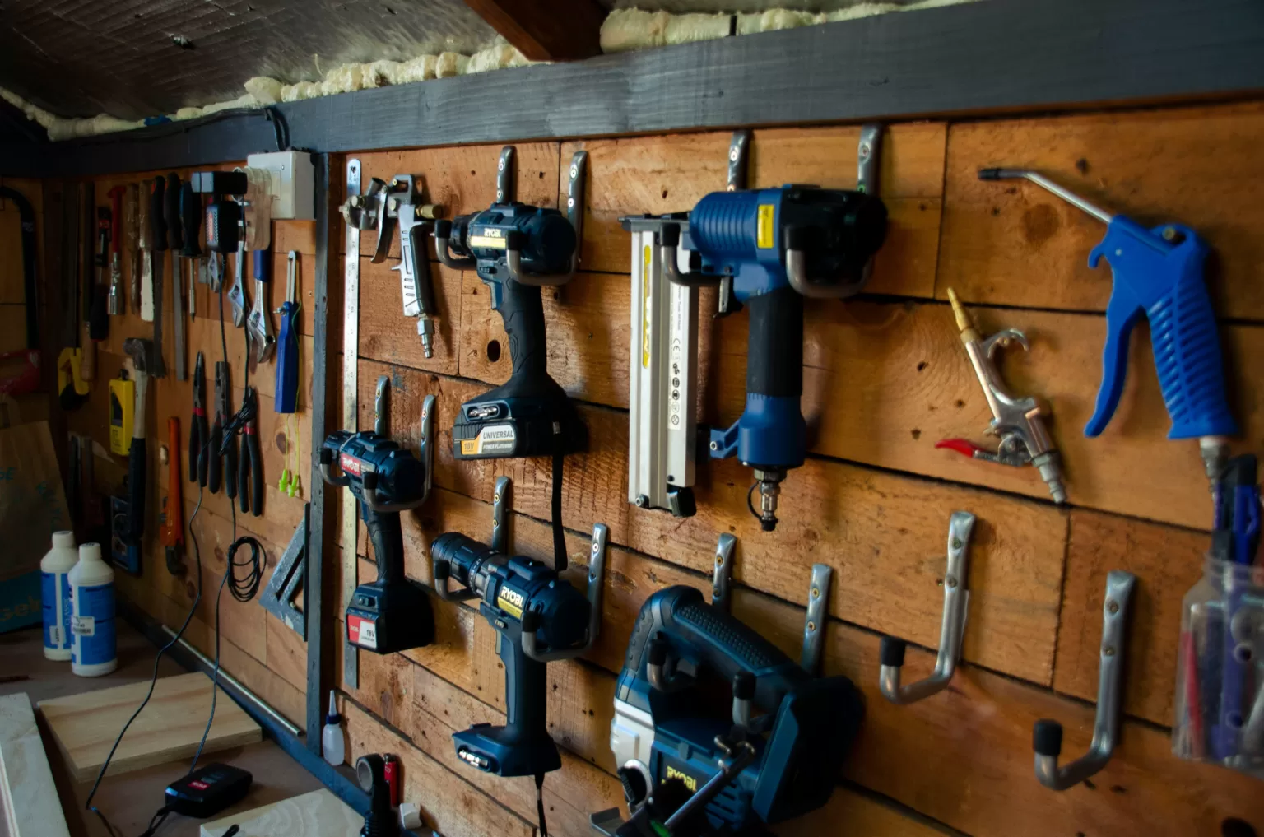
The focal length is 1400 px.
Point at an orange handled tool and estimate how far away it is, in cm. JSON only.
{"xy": [174, 504], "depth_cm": 198.5}
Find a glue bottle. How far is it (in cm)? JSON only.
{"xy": [92, 615], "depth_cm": 191.9}
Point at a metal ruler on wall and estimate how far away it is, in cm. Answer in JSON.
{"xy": [350, 416], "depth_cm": 156.9}
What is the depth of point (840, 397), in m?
1.11
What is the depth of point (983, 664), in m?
1.05
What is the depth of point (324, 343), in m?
1.57
